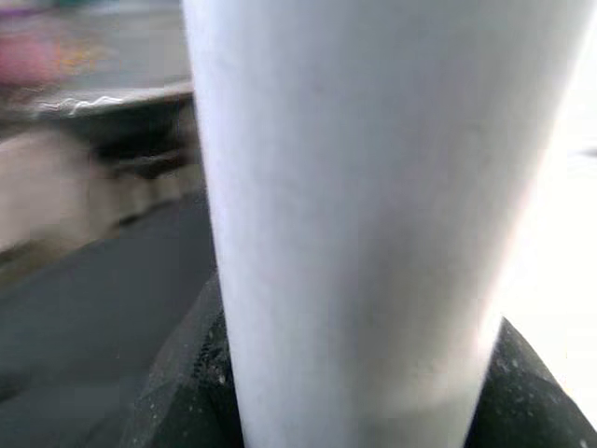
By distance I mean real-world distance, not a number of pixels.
Determine the distance from the point at (483, 399) to the point at (512, 352).
Answer: 9mm
Determine the distance from the point at (385, 67) to the point at (318, 35).
Answer: 8mm
Determine the distance from the point at (478, 269) to the point at (566, 24).
Answer: 30mm
Estimate depth: the point at (318, 35).
Answer: 39mm
What's the distance from my viewpoint to the point at (262, 77)?
Answer: 43mm
Say whether the point at (512, 352) sits closer to the lens than the point at (385, 67) does. (yes/no)
Answer: no
When you look at this picture and think about how far things are from the camera, which would you say is nearer, the point at (566, 24) or the point at (483, 399)?
Answer: the point at (566, 24)
How far is the point at (478, 269) from me, looking through this camera?
Answer: 52mm
